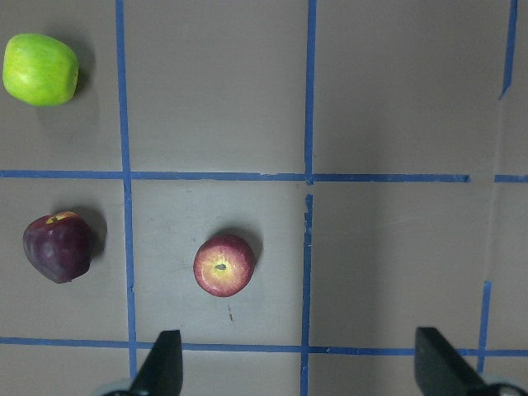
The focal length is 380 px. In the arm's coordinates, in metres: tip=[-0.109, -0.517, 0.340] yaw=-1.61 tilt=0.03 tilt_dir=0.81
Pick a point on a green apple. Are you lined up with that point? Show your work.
Green apple: pixel (41, 65)
Going straight down, the gripper lands at: (284, 218)
Offset right in the image: about -0.272 m
Offset up in the image: about 0.188 m
Image right, in the arm's axes = (cos(yaw), sin(yaw)) = (cos(-1.61), sin(-1.61)) = (-0.039, -0.999)
Image up, in the arm's axes = (-sin(yaw), cos(yaw)) = (0.999, -0.039)
Move = offset right * image right + offset up * image up = -0.272 * (-0.039, -0.999) + 0.188 * (0.999, -0.039) = (0.198, 0.264) m
Target = tip + move = (-0.109, -0.517) + (0.198, 0.264) = (0.089, -0.253) m
Length of the move = sqrt(0.198^2 + 0.264^2) = 0.330 m
Lined up (within 0.02 m)? 0.330 >= 0.02, so no
